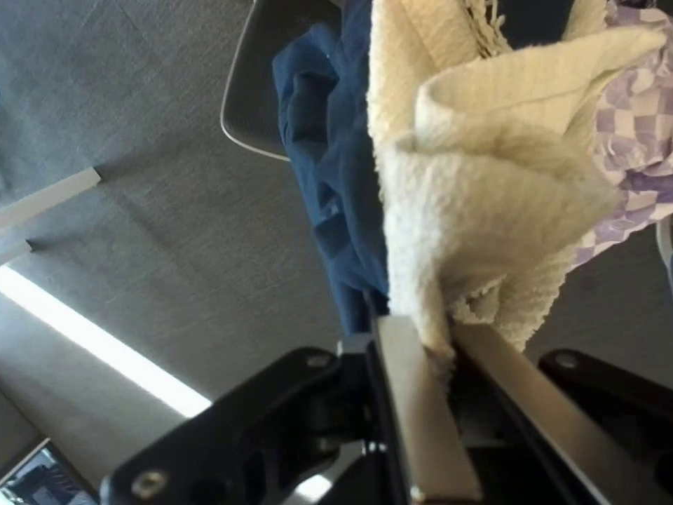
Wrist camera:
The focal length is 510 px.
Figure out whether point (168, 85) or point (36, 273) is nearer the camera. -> point (168, 85)
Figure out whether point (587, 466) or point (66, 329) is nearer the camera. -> point (587, 466)
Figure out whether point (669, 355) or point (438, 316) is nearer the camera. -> point (438, 316)
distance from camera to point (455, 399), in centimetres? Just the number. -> 13
